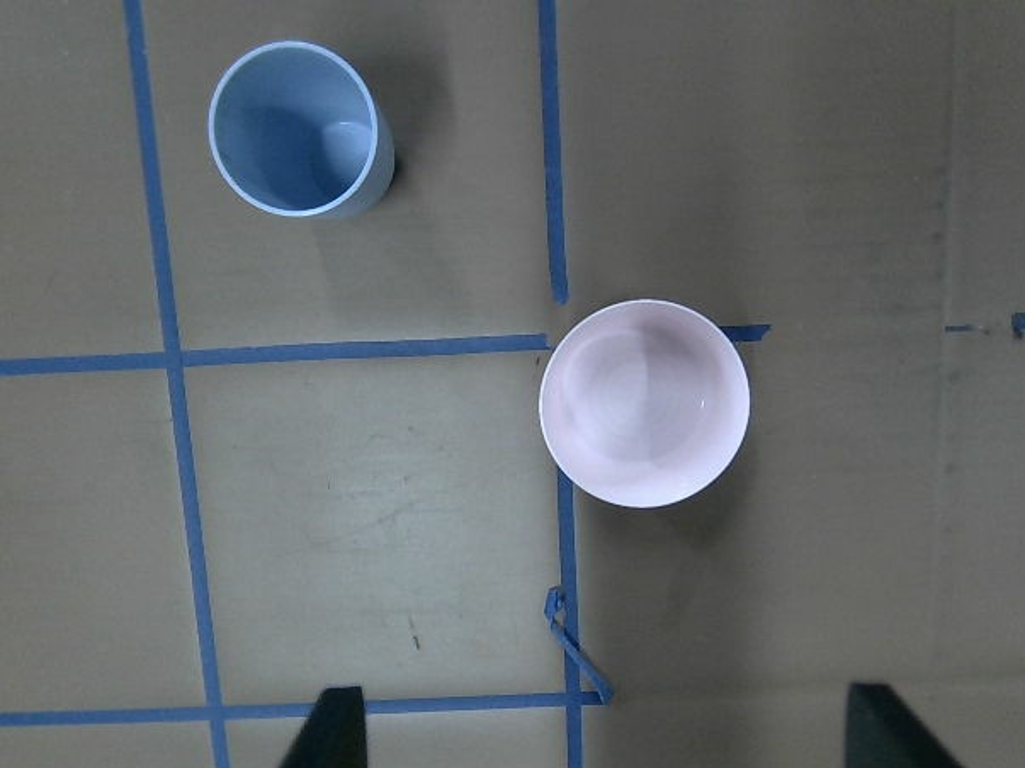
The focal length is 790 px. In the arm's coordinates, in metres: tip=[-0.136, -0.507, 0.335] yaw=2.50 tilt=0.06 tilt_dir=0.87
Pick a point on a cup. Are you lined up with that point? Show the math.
Cup: at (300, 136)
Where the gripper would land: (570, 416)
Error right in the picture ≈ -0.153 m
Error up in the picture ≈ 0.166 m
Picture right, in the arm's axes = (cos(yaw), sin(yaw)) = (cos(2.50), sin(2.50)) = (-0.801, 0.598)
Picture up, in the arm's axes = (-sin(yaw), cos(yaw)) = (-0.598, -0.801)
Move = error right × picture right + error up × picture up = -0.153 × (-0.801, 0.598) + 0.166 × (-0.598, -0.801) = (0.023, -0.224) m
Goal = tip + move = (-0.136, -0.507) + (0.023, -0.224) = (-0.113, -0.731) m
Length of the move = √(0.023² + (-0.224)²) = 0.225 m
Lined up (within 0.02 m)? 0.225 ≥ 0.02, so no
